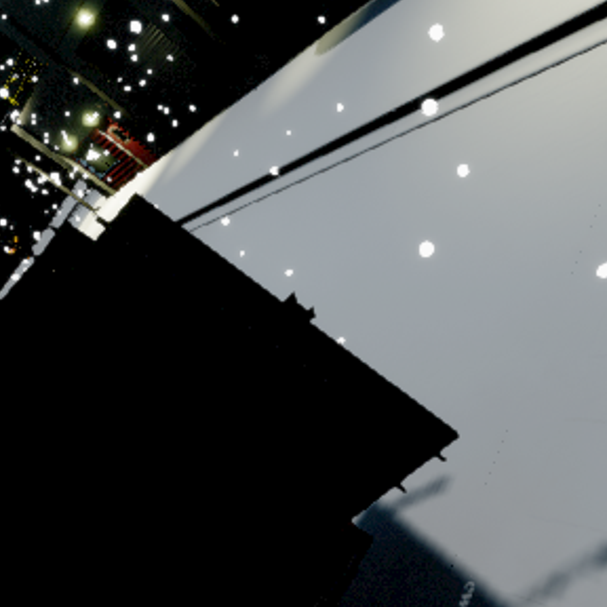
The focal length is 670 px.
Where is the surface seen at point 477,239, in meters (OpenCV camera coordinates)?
(1.99, -0.69, 7.56)

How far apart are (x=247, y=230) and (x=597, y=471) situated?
11332 mm

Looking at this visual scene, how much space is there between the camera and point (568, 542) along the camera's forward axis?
424cm

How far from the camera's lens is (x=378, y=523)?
596 centimetres

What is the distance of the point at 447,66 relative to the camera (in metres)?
10.6

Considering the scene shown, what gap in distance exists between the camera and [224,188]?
690 inches

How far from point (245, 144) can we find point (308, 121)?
392 centimetres

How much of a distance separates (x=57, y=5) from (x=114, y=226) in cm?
2464

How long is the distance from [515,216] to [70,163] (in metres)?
31.2

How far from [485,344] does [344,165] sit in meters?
6.95

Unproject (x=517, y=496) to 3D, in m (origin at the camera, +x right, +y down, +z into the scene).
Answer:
(1.65, 1.49, 4.86)

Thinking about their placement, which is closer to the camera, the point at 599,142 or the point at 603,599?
the point at 603,599

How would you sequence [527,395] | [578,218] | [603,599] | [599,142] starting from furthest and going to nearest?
[599,142], [578,218], [527,395], [603,599]

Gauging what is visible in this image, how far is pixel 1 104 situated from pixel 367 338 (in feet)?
223

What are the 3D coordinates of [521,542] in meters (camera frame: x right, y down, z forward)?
(1.60, 1.75, 4.56)

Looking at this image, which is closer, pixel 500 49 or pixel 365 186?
pixel 500 49

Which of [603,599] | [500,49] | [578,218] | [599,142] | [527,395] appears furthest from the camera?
[500,49]

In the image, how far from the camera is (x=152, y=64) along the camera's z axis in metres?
25.4

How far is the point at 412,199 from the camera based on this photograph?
31.3 ft

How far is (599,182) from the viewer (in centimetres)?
642

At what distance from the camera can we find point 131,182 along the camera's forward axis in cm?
3298

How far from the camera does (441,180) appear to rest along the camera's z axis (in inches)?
360

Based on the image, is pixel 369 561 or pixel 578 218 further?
pixel 578 218
